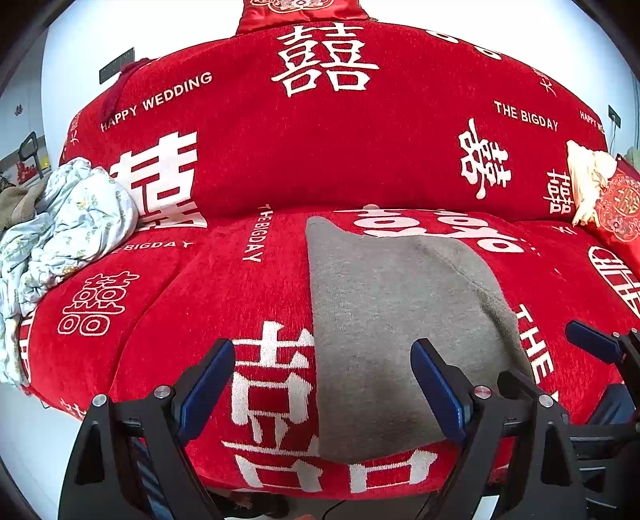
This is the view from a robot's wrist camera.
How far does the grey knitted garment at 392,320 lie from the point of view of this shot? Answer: Looks like 7.7 inches.
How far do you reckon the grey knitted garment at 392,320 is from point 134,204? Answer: ~27.6 inches
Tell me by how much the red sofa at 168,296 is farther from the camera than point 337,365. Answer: Close to 6.1 inches.
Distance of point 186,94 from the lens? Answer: About 18.0 inches.
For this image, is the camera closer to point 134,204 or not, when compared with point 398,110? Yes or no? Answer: no
